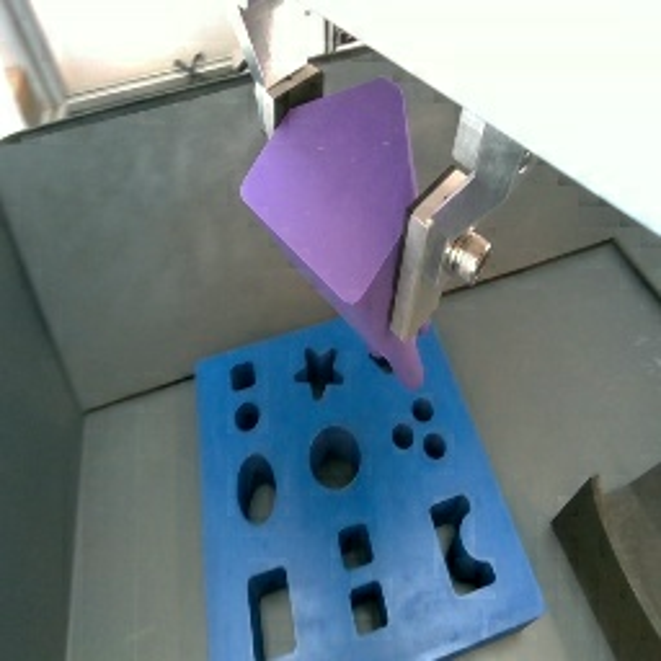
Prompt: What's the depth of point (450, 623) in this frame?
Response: ~27.3 centimeters

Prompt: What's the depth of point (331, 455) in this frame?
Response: ~37.6 centimeters

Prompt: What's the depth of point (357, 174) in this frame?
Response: ~12.8 centimeters

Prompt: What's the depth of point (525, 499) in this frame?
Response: ~35.9 centimeters

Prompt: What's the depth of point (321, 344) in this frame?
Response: ~38.7 centimeters

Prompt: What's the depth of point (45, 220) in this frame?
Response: ~39.0 centimeters

